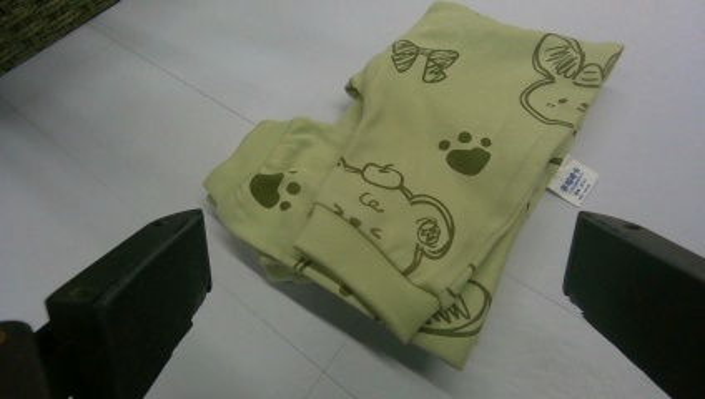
How far from the camera would you say the small white tag is? 8.2 in.
Could you tell me the width of the small white tag? 0.8 in.
